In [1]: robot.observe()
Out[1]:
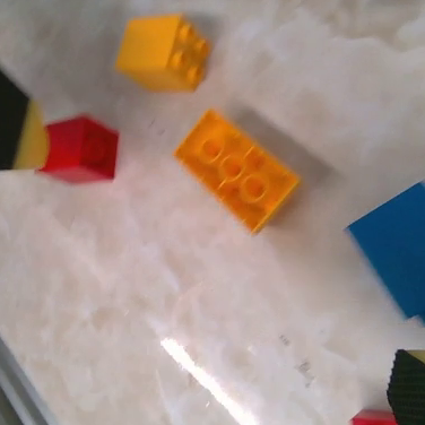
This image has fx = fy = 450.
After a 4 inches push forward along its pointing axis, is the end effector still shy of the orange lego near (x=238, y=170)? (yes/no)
yes
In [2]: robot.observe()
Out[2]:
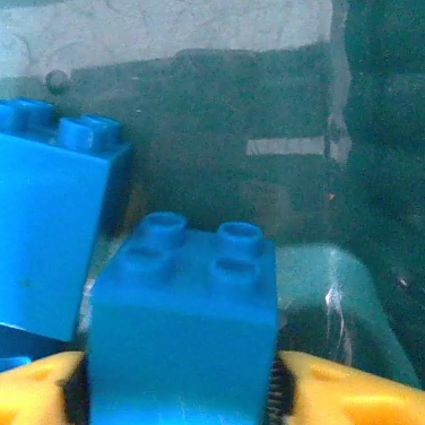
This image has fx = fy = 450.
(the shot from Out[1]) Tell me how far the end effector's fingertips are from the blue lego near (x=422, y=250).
Close to 4.1 inches.
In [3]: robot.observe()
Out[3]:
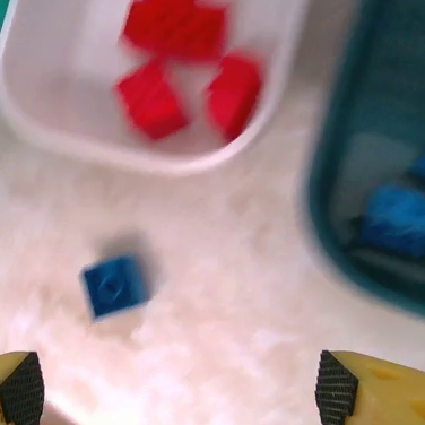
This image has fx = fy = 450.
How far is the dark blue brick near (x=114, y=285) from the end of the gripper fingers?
About 7.0 inches from the dark blue brick near (x=114, y=285).
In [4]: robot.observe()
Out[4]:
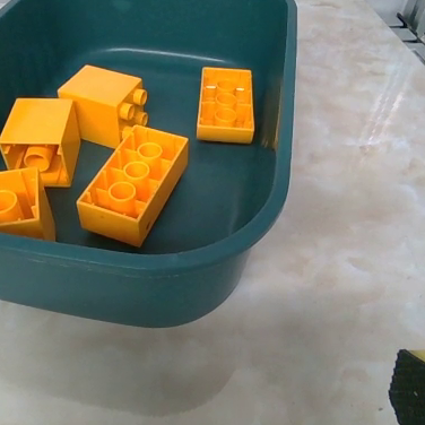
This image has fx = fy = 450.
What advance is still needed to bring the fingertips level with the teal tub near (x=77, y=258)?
Something like 1.9 inches.
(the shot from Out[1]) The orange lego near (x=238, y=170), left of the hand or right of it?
Confirmed: right.
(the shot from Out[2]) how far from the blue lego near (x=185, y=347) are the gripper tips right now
The blue lego near (x=185, y=347) is 1.0 inches away.
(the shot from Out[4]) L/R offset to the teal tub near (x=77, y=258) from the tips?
Around 1.2 inches to the left.
